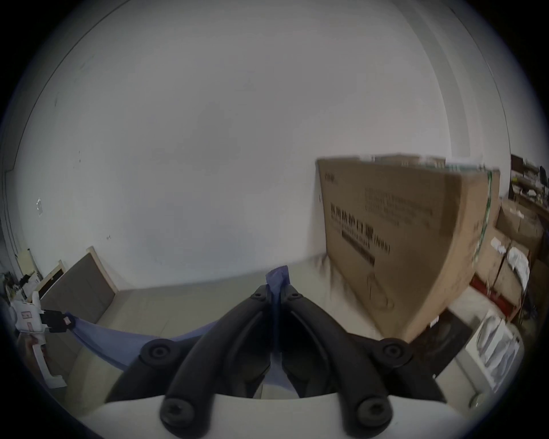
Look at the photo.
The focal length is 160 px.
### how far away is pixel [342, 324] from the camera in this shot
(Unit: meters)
Around 0.433 m.

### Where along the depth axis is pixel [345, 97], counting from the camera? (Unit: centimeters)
Around 57.5 cm.

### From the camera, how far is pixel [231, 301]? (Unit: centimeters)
Around 62.6 cm.

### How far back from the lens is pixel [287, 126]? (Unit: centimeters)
Around 61.3 cm.

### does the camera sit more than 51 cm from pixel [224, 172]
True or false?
True.

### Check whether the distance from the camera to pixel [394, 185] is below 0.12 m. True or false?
False.

